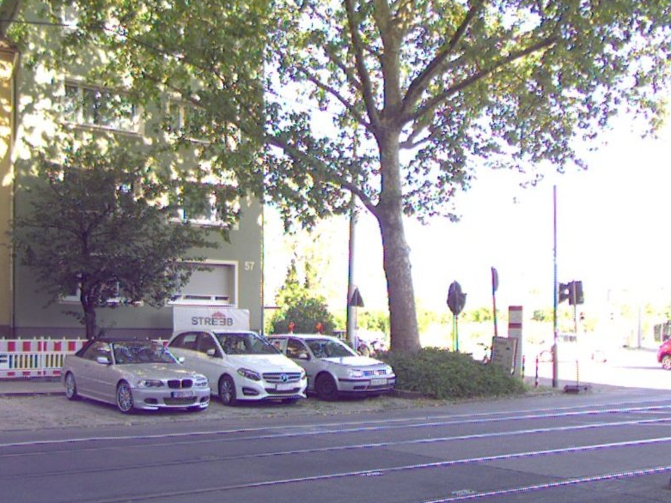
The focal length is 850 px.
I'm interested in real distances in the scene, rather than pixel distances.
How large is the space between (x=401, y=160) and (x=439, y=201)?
69.6 inches

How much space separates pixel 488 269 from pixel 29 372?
1218 cm

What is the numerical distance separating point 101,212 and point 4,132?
4751 mm

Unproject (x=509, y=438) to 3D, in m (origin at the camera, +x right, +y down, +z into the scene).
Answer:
(2.21, 2.33, 11.17)

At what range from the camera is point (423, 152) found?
90.7ft

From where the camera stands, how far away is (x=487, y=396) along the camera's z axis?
64.0ft

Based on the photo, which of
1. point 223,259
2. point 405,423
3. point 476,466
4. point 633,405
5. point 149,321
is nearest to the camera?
point 476,466

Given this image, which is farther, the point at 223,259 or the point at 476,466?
the point at 223,259

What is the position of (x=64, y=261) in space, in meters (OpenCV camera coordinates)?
(-7.68, 0.25, 23.23)

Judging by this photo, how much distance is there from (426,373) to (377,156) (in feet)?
20.9

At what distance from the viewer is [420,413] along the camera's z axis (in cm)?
1470

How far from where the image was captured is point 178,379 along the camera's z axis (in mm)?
15417

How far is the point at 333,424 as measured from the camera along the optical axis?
12277 mm

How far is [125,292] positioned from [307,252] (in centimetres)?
3926

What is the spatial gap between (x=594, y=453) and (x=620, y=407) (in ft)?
21.1

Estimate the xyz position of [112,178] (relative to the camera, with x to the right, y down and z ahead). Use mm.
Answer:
(-7920, -2489, 29466)

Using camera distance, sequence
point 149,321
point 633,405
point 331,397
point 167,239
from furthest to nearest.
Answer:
point 149,321 > point 167,239 > point 331,397 > point 633,405

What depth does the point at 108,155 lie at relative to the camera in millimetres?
26962

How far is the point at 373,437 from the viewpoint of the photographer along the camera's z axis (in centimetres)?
1095

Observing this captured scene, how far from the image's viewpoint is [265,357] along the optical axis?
17647mm

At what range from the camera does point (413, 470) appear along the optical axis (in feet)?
27.3

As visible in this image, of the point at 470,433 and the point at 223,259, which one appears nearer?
the point at 470,433

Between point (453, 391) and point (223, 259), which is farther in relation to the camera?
point (223, 259)
